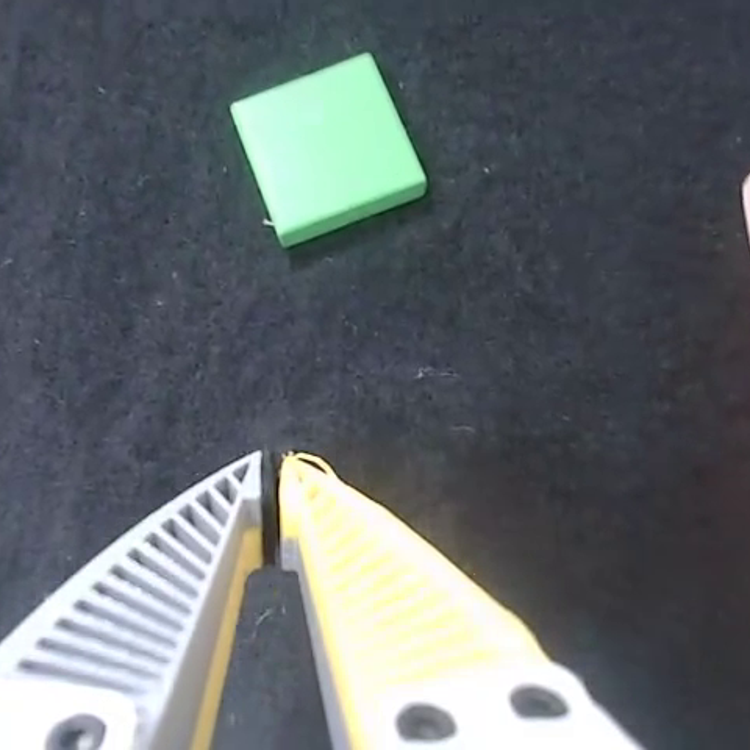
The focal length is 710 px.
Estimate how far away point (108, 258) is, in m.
0.164
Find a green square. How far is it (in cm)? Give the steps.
Position in the image: (327, 149)
Edge pixels: (255, 177), (402, 121)
Apparent span = sqrt((402 - 255)**2 + (177 - 121)**2) = 157 px
Physical span ~ 3.5 cm
Depth = focal length * physical span / apparent span = 710 * 3.5 / 157 = 15.8 cm
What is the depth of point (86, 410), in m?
0.158
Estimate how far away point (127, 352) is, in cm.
16.0
